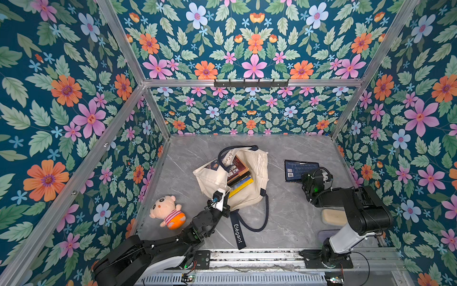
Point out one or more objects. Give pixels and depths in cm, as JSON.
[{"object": "aluminium front rail", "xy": [369, 266], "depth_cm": 69.3}, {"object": "purple flat pad", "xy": [322, 235], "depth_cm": 78.7}]
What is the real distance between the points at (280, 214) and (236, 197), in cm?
23.7
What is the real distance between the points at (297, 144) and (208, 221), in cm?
80.8
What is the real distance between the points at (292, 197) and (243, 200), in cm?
27.0
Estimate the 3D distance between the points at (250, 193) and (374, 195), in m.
0.539
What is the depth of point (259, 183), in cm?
89.2
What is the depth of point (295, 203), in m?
0.915
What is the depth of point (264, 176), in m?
0.866
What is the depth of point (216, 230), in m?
0.836
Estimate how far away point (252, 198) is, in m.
0.897
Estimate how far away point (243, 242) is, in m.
0.799
